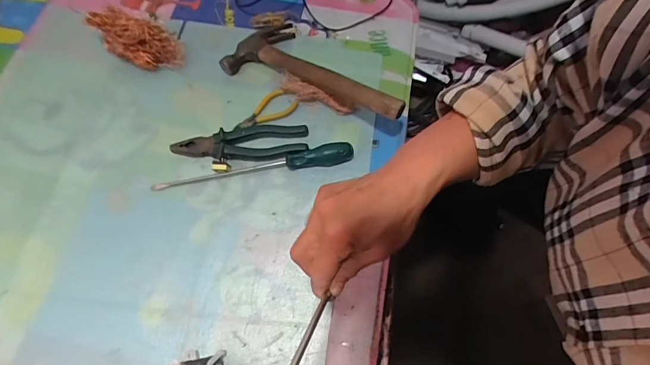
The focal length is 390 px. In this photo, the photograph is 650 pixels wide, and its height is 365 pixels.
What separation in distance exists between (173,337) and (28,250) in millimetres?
229

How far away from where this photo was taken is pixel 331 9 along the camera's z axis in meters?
0.666

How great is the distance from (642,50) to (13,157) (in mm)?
720

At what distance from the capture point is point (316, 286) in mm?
327

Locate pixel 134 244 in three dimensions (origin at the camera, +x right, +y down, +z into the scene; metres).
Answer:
(-0.250, 0.081, 0.516)

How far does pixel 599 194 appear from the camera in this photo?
27.6 centimetres

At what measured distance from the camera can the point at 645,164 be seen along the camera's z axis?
0.245 m

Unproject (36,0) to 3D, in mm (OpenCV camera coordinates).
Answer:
(-478, -301, 654)

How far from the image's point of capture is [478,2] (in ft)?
2.648

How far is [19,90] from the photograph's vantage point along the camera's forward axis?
1.975 ft

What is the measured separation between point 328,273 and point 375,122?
32.0 cm

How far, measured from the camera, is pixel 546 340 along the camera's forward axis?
83.8 centimetres

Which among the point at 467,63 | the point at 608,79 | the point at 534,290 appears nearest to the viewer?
the point at 608,79

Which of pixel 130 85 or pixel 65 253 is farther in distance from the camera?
pixel 130 85

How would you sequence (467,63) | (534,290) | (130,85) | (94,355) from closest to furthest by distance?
1. (94,355)
2. (130,85)
3. (534,290)
4. (467,63)

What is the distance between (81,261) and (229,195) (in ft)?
0.668

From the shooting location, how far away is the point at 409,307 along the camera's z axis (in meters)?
0.848

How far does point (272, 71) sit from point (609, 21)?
451 millimetres

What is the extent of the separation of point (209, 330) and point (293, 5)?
1.718 feet

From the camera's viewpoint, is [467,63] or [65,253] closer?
[65,253]

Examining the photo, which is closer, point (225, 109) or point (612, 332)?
point (612, 332)

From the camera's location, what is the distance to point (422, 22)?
2.670ft

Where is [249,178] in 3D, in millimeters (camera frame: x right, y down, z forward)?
(-107, -6, 558)
